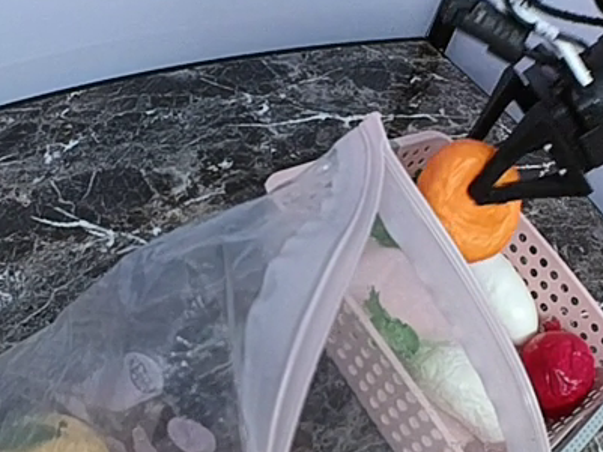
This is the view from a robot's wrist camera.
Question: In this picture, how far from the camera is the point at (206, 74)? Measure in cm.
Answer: 60.1 cm from the camera.

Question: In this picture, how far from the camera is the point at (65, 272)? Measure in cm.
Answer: 38.9 cm from the camera.

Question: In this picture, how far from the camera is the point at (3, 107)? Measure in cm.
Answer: 49.4 cm from the camera.

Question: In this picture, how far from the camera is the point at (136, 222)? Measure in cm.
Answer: 43.7 cm from the camera.

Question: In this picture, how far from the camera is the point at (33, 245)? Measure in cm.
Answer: 39.6 cm from the camera.

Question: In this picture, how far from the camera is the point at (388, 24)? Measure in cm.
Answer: 78.6 cm from the camera.

